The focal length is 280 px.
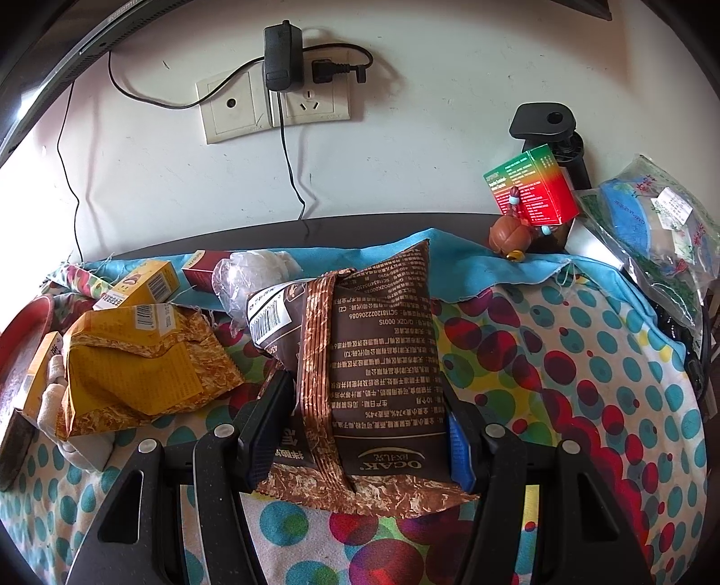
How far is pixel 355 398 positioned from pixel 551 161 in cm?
25.1

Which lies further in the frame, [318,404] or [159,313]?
[159,313]

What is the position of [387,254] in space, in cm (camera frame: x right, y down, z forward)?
(2.4, -4.3, 22.9)

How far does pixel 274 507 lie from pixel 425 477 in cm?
7.9

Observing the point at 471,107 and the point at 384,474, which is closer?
the point at 384,474

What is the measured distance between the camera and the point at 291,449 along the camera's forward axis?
0.091 metres

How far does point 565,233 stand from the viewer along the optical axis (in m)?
0.273

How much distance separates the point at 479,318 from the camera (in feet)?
0.604

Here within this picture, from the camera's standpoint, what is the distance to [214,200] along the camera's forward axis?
0.304m

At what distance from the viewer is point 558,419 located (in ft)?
0.405

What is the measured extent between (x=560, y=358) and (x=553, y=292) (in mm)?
77

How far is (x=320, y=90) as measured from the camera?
8.67 inches

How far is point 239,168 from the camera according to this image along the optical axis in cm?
28.0

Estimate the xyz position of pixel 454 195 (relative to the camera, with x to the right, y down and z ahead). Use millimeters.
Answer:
(120, -138, 314)

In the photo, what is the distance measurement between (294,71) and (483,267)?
0.791 feet

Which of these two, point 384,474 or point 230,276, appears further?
point 230,276

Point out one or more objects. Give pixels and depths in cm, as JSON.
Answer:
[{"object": "brown snack bag", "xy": [378, 360], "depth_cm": 9.2}, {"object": "wall socket", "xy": [274, 106], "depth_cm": 22.7}]

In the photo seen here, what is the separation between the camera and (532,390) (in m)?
0.129
